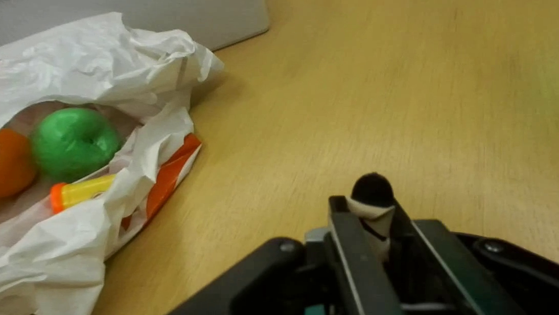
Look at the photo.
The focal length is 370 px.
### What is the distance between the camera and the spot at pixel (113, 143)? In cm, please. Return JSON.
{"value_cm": 40.3}

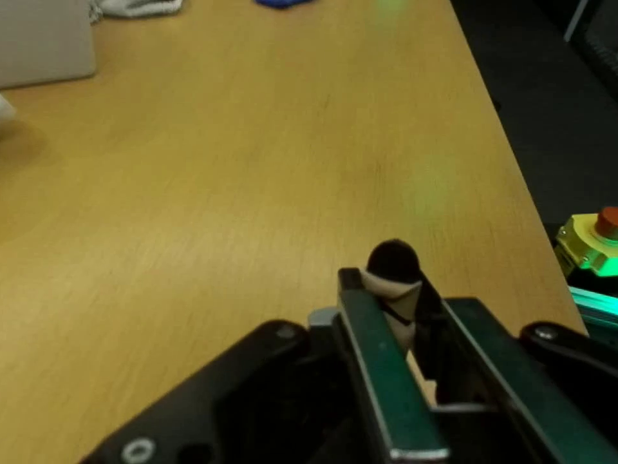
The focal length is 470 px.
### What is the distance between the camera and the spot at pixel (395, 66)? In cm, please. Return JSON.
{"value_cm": 63.6}

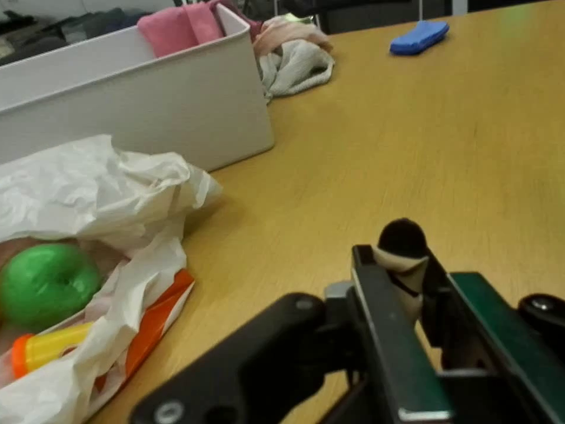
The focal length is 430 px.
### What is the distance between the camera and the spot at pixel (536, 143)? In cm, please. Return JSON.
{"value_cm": 45.9}

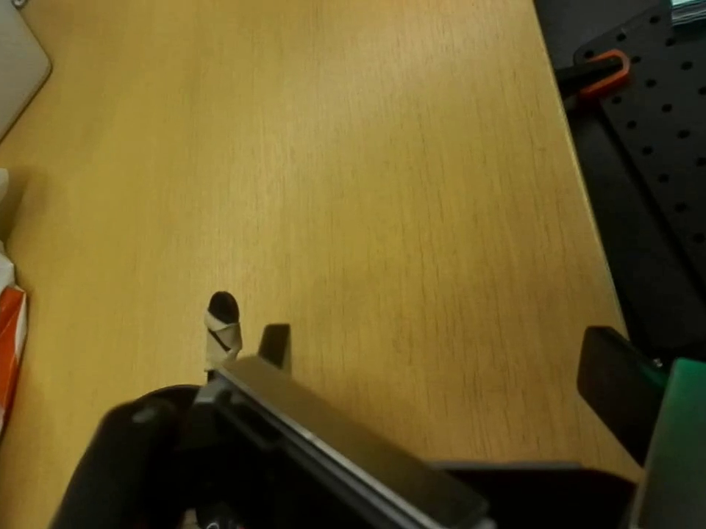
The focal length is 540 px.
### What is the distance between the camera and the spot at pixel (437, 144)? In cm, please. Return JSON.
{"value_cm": 33.1}

